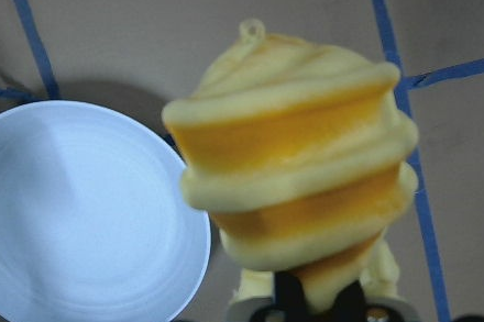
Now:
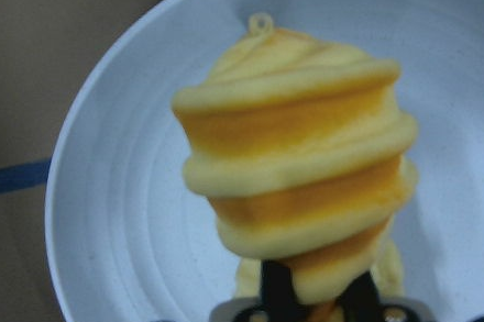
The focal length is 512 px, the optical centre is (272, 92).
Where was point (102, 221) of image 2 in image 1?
out of view
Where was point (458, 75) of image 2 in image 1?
[132, 146]
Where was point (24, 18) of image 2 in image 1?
out of view
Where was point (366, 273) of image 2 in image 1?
on the gripper
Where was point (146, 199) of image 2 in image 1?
out of view
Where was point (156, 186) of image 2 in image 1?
out of view
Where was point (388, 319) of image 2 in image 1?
on the gripper
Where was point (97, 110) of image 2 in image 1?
out of view
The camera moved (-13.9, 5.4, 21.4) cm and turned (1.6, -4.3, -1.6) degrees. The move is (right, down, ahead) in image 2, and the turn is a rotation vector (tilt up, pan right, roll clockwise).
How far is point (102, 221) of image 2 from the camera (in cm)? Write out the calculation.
In image 1: out of view, so can't triangulate
Depth by eye ~ 18.6 cm
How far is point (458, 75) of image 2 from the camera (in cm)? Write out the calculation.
In image 1: (132, 146)
Lens distortion: small
Without the rotation = (132, 146) rotated by (-1.6, 4.3, 1.6) degrees = (171, 156)
Parallax in x = 171 - 458 = -287 px
Pixels from centre = 171 - 272 = -101 px
Depth = (focal length * move right - pixels from centre * move ahead) / parallax = (512 * (-13.9) - (-101) * 21.4) / (-287) = (-7116.8 - (-2161.4)) / (-287) = -4955.4 / (-287) = 17.3 cm
